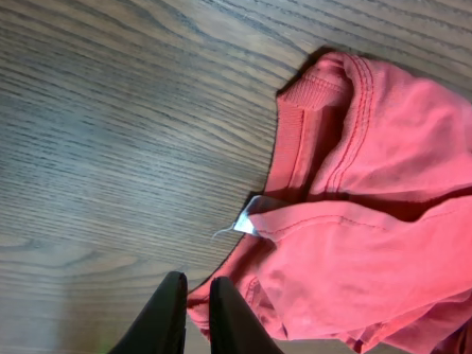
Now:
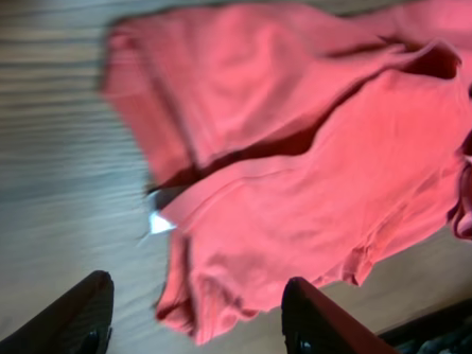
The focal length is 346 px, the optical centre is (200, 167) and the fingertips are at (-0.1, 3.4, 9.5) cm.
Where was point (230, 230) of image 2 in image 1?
[301, 255]
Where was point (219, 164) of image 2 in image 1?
[327, 197]
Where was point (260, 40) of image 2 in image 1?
[432, 116]
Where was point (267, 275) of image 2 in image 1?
[307, 308]
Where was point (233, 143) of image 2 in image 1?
[351, 186]
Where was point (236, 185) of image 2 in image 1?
[331, 219]
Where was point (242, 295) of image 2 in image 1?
[283, 315]
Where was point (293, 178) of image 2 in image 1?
[379, 237]
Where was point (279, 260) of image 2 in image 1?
[322, 300]
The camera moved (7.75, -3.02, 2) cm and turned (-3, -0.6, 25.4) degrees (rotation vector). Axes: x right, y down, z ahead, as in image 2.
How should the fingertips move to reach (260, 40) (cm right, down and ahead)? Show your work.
Match in image 1: (432, 116)
Lens distortion: small
Corrected for the turn = (432, 116) rotated by (3, 0.6, -25.4) degrees = (392, -1)
Shift in x = 392 - 260 = 132 px
Pixels from centre = 392 - 200 = 192 px
Depth = (focal length · move right - pixels from centre · move ahead) / shift = (346 · 7.75 - 192 · 2) / 132 = (2681.5 - 384) / 132 = 2297.5 / 132 = 17.4 cm
Right of the camera = (x - centre x) · depth / focal length = (260 - 200) · 17.4 / 346 = 3.0 cm
Down from the camera = (y - centre y) · depth / focal length = (40 - 167) · 17.4 / 346 = -6.4 cm
From the fingertips = (right, down, depth) - fingertips = (3.0, -6.4, 17.4) - (-0.1, 3.4, 9.5) = (3.1, -9.8, 7.9) cm
Between the fingers? no
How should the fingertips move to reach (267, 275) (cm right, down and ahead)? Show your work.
Match in image 1: (307, 308)
Lens distortion: small
Corrected for the turn = (307, 308) rotated by (3, 0.6, -25.4) degrees = (355, 229)
Shift in x = 355 - 267 = 88 px
Pixels from centre = 355 - 200 = 155 px
Depth = (focal length · move right - pixels from centre · move ahead) / shift = (346 · 7.75 - 155 · 2) / 88 = (2681.5 - 310) / 88 = 2371.5 / 88 = 26.9 cm
Right of the camera = (x - centre x) · depth / focal length = (267 - 200) · 26.9 / 346 = 5.2 cm
Down from the camera = (y - centre y) · depth / focal length = (275 - 167) · 26.9 / 346 = 8.4 cm
From the fingertips = (right, down, depth) - fingertips = (5.2, 8.4, 26.9) - (-0.1, 3.4, 9.5) = (5.3, 5.0, 17.4) cm
Between the fingers? no
